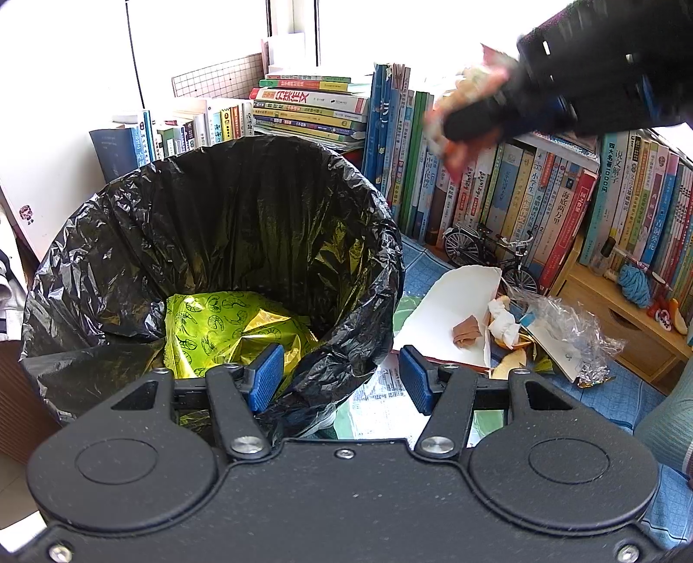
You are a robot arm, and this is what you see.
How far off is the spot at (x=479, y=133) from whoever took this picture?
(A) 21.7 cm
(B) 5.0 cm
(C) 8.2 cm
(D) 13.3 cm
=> D
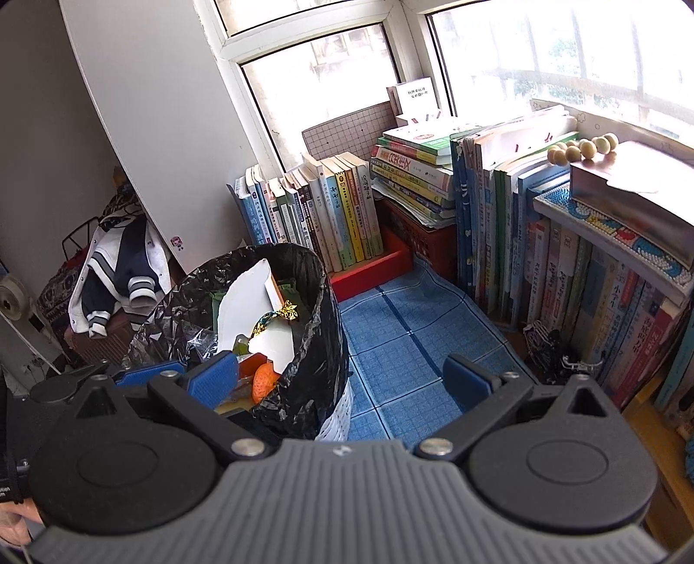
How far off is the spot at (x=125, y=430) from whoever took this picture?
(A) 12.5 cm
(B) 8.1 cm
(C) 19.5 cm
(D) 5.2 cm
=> D
